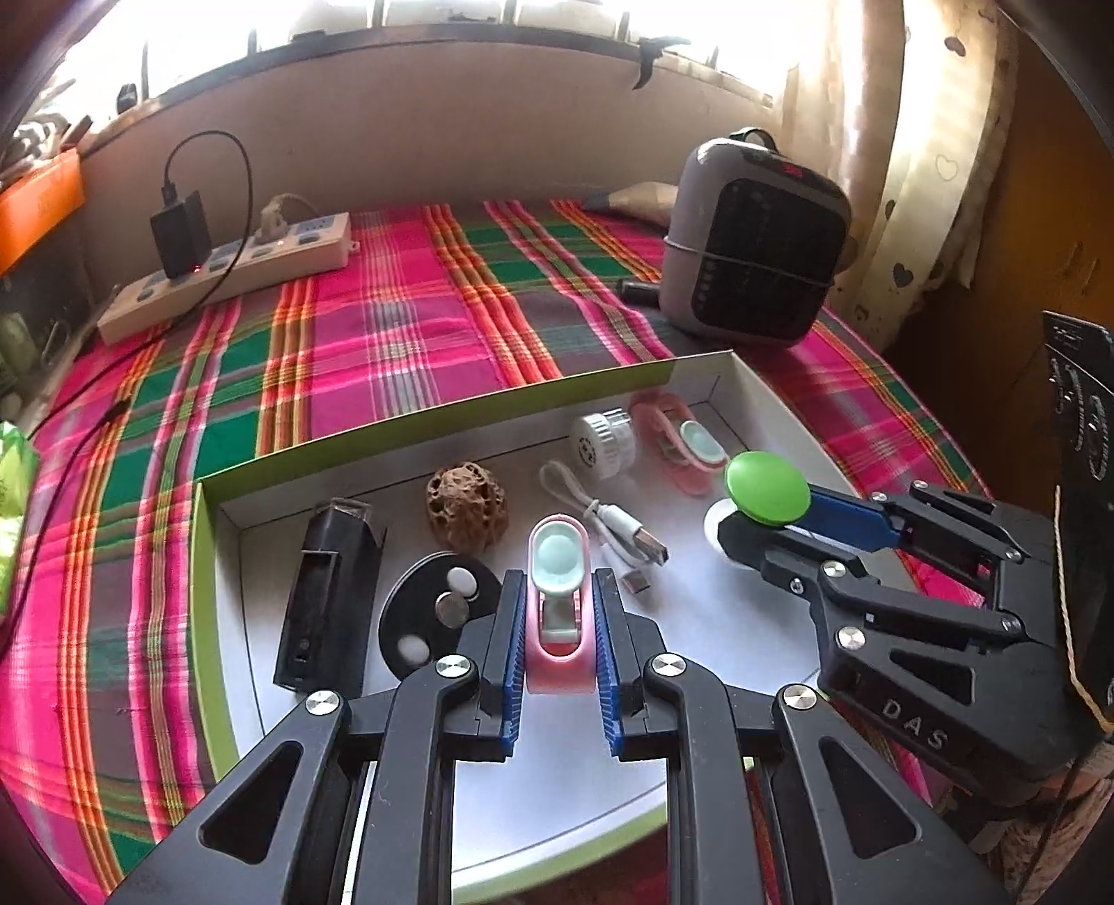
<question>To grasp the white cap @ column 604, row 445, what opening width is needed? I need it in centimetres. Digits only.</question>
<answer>2.5</answer>
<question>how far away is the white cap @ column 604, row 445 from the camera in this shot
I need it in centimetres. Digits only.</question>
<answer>16.0</answer>
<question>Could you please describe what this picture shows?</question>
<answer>A black gripper holds a small pink and mint object above a shallow box of assorted small items on a table with a plaid cloth, while a second gripper at the right holds a round green object.</answer>
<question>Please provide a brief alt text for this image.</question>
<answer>Two black grippers handling small objects over a shallow box on a plaid tablecloth.</answer>
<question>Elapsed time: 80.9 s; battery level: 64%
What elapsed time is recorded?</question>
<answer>80.9 s</answer>
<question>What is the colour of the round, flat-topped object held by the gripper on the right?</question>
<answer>Bright green.</answer>
